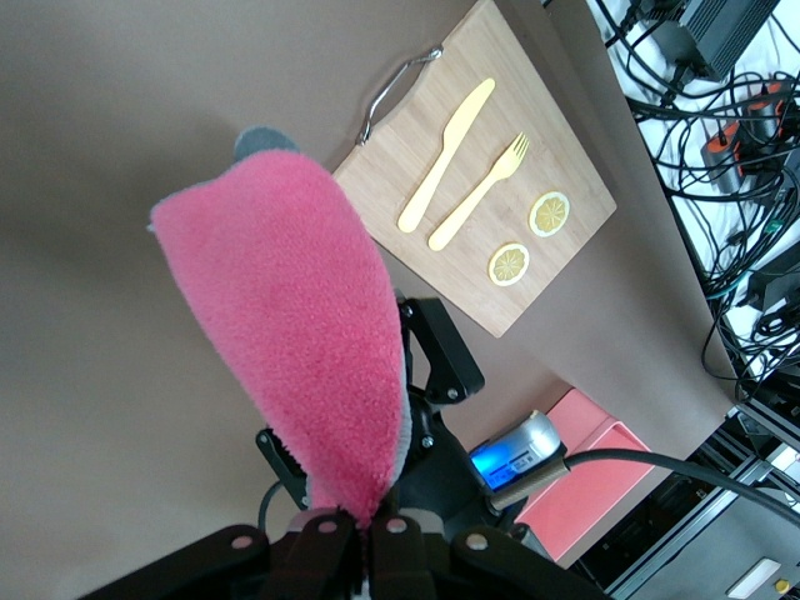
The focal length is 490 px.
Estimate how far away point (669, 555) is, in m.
1.50
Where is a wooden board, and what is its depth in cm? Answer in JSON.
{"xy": [381, 171], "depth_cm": 46.9}
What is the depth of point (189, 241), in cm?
14.6
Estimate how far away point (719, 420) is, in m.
1.15
